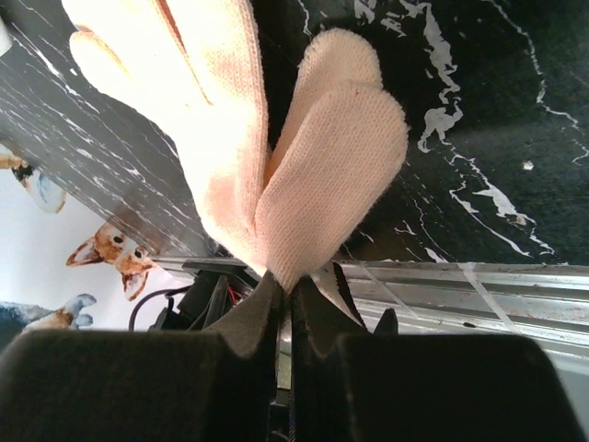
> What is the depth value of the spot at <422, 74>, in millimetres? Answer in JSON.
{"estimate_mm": 104}
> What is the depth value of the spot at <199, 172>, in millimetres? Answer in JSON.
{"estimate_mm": 170}
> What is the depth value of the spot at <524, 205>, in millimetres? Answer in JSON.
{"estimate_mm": 124}
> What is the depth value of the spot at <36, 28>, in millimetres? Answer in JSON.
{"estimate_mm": 200}
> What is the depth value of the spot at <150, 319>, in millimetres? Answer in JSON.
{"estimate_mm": 741}
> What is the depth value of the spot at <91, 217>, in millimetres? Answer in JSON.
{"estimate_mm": 694}
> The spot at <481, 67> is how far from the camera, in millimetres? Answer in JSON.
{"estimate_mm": 93}
